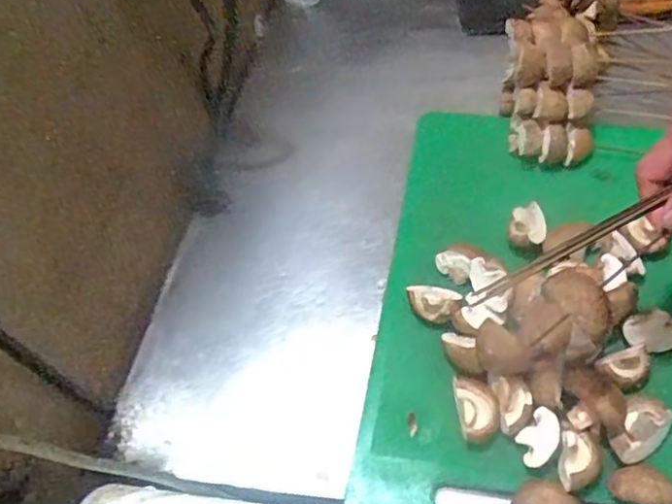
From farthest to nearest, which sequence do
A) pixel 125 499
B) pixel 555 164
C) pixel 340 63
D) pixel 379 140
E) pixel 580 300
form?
pixel 340 63
pixel 379 140
pixel 555 164
pixel 125 499
pixel 580 300

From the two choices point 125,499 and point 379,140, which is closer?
point 125,499

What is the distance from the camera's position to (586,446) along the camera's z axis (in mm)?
502

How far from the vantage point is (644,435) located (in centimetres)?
50.8

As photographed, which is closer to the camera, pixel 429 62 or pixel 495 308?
pixel 495 308

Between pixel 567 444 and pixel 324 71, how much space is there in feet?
1.858

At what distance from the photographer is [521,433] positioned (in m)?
0.526

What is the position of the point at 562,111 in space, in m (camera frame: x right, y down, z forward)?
(0.251, -0.156, 0.662)

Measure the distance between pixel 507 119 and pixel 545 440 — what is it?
377 mm

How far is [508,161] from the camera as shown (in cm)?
69.2

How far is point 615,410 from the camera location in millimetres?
487

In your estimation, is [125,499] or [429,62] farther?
[429,62]

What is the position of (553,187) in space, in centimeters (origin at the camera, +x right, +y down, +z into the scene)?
(25.0, -7.3, 69.2)

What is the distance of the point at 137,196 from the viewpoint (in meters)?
0.701

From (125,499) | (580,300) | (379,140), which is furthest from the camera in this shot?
(379,140)

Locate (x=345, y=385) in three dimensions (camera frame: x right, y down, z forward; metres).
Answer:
(0.012, 0.132, 0.642)

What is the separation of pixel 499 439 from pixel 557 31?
0.450 metres

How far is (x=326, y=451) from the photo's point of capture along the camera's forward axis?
2.022ft

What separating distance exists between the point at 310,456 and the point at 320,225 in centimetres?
24.7

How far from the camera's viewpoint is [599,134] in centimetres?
69.4

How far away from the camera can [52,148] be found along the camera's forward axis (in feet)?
2.097

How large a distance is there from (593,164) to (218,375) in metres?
0.466

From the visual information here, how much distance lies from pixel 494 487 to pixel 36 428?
1.254ft
